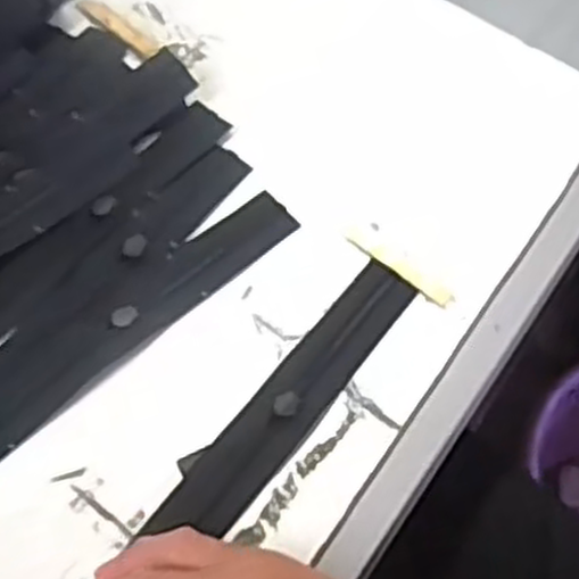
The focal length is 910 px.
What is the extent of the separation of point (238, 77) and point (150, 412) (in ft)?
0.666

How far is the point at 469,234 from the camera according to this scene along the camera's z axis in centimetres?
48.9

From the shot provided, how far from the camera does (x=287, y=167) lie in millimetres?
505

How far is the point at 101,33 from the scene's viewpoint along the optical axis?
54.6 centimetres

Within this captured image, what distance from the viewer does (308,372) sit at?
1.483ft

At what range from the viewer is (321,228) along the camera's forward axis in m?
0.489

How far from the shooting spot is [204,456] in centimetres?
43.6

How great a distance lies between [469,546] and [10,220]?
307 millimetres

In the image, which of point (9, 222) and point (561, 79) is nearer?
point (9, 222)

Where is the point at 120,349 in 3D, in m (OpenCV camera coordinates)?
(-0.082, 0.028, 0.458)

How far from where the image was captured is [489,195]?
502 millimetres

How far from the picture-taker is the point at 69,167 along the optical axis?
48.9 centimetres

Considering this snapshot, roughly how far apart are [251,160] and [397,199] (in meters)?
0.085

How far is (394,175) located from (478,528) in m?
0.205

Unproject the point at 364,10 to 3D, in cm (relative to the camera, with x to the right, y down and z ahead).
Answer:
(4.7, -17.6, 55.5)

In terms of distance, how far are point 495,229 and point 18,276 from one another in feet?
0.827

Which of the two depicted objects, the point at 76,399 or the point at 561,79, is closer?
the point at 76,399

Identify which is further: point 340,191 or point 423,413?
point 340,191

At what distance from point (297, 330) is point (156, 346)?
7.0 cm

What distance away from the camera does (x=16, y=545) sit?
42.3 centimetres

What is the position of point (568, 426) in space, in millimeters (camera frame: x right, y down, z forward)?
(350, 169, 1158)
